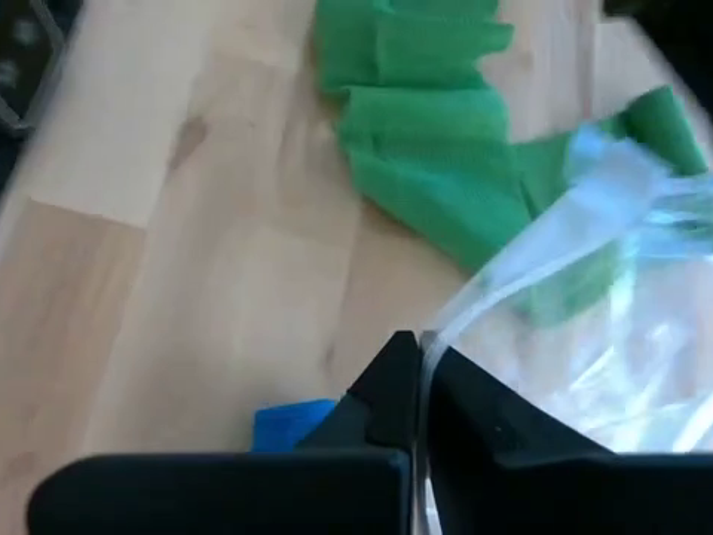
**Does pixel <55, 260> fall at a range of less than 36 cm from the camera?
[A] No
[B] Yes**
B

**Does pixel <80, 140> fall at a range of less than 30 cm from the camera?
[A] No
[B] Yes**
B

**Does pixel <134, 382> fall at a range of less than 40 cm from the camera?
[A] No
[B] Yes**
B

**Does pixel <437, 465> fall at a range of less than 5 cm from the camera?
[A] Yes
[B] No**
B

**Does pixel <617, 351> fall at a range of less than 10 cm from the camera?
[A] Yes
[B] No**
B

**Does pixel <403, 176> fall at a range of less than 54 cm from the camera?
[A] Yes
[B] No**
A

